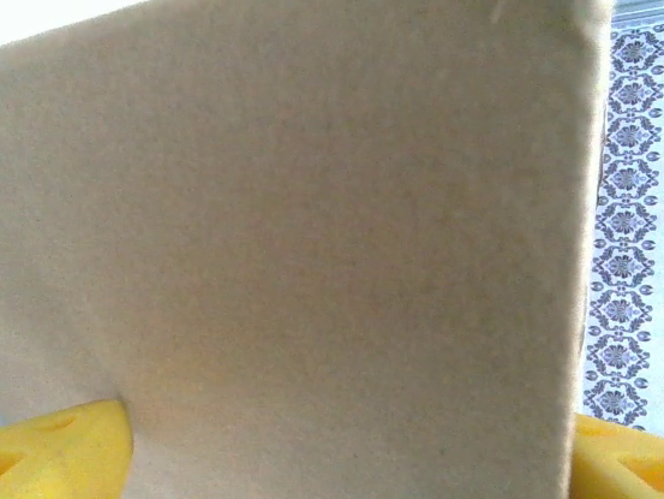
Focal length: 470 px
**Question:** Depth of the spot at pixel (483, 483) from the viewer? Measure in cm.
**Answer:** 6.5 cm.

**Question:** Let me know how far beyond the spot at pixel (526, 160) the spot at pixel (49, 425) sits along the viewing direction. Measure in cm.
**Answer:** 3.1 cm.

**Question:** How far from the camera would you say the spot at pixel (1, 272) is? Measure in cm.
**Answer:** 9.1 cm.

**Question:** What is the distance between the camera and the spot at pixel (431, 386)? Measure in cm.
**Answer:** 6.1 cm.

**Question:** So how far away from us is the spot at pixel (245, 249) in this picture? Measure in cm.
**Answer:** 6.4 cm.

**Question:** What's the z-distance of the spot at pixel (277, 192) from the camera? Measure in cm.
**Answer:** 5.8 cm.

